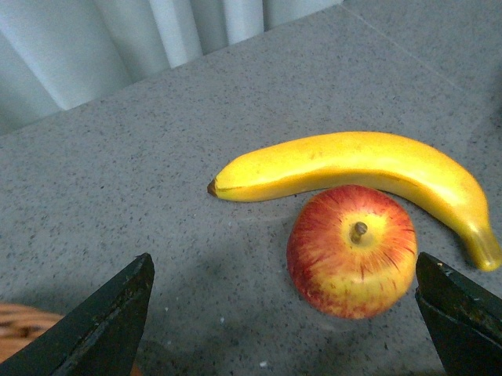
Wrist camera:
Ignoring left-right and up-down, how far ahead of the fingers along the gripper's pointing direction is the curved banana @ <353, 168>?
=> About 0.117 m.
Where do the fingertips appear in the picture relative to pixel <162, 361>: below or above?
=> Above.
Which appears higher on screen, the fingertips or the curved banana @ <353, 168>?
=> The curved banana @ <353, 168>.
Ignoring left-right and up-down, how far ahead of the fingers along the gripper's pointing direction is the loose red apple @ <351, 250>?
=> About 0.041 m.
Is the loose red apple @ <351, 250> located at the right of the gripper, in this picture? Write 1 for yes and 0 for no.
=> 1
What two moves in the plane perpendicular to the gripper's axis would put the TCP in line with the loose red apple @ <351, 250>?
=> Right: 0.040 m and down: 0.031 m.
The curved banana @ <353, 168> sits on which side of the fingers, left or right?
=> right
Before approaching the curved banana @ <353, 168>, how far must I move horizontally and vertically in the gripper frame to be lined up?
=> Right: 0.062 m and down: 0.023 m.
